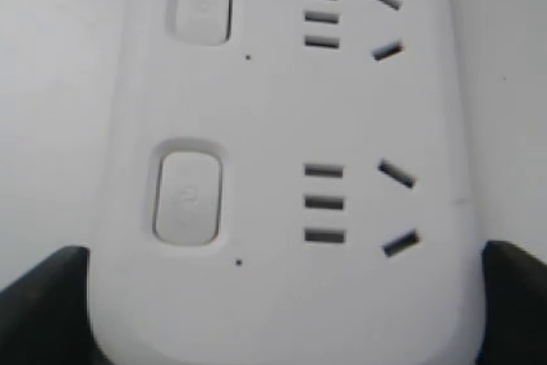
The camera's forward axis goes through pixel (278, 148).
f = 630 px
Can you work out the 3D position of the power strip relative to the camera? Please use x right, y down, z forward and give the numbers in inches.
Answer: (0.0, 0.7, 4.0)
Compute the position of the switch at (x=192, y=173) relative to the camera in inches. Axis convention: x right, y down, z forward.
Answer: (-0.6, 0.2, 4.2)
